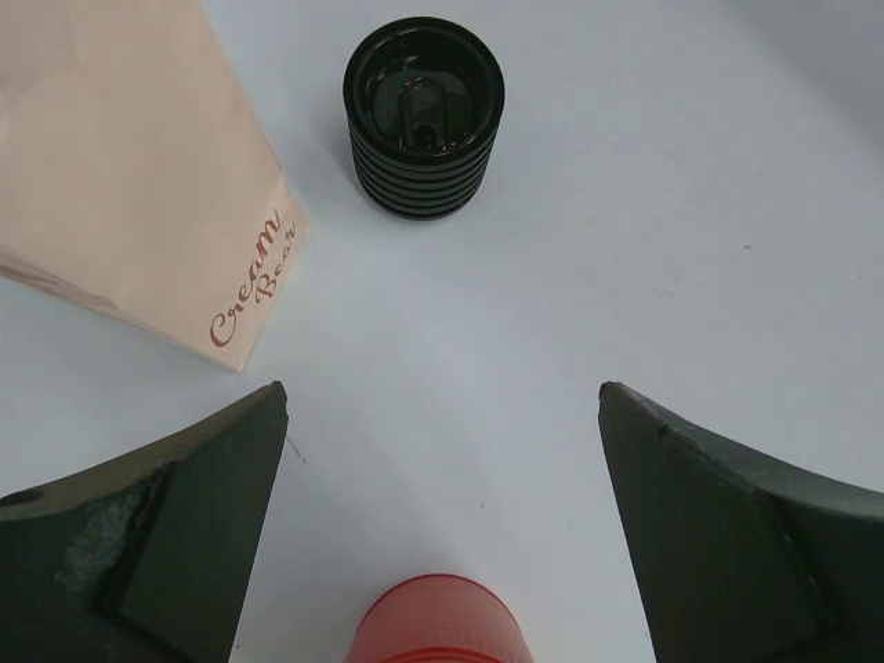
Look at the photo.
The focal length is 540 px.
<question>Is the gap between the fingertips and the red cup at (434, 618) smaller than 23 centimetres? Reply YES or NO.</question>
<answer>YES</answer>
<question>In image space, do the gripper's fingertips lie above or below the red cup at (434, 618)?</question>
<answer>above</answer>
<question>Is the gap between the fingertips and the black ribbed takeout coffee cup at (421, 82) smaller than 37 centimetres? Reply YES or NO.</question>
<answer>YES</answer>
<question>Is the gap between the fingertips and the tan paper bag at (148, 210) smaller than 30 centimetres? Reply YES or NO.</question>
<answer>YES</answer>
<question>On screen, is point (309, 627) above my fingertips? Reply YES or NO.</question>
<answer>NO</answer>
